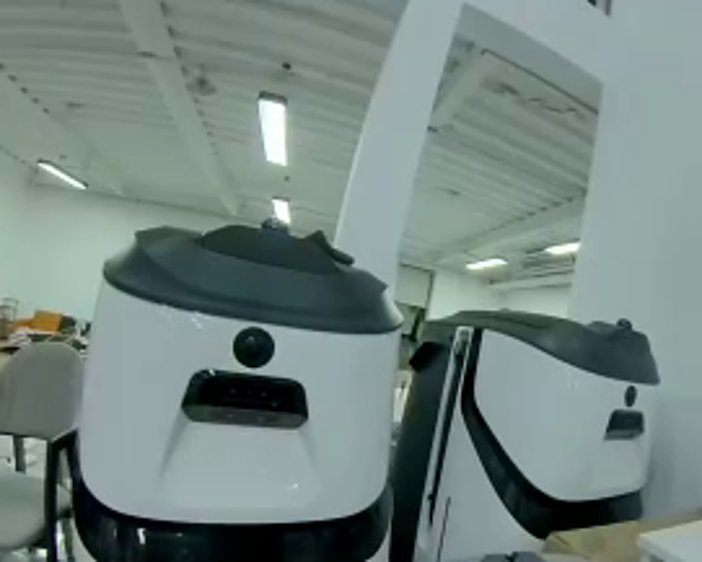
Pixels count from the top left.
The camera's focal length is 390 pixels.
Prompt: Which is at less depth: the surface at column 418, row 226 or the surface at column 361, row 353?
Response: The surface at column 361, row 353.

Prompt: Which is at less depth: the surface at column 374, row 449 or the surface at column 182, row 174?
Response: The surface at column 374, row 449.

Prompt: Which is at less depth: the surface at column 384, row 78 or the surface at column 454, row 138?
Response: The surface at column 384, row 78.

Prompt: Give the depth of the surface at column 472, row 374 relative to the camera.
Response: 2.8 feet.

